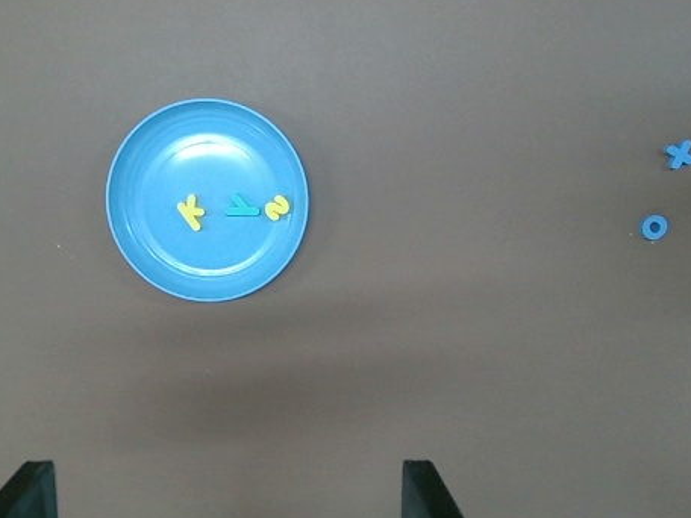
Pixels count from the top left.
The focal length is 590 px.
estimated depth of the blue plate near (208, 184) (centimeters): 58.6
gripper-frame vertical shift to the blue plate near (208, 184) (centimeters; positive means up): 9.2
sideways move to the blue plate near (208, 184) (centimeters; positive means right): -5.0
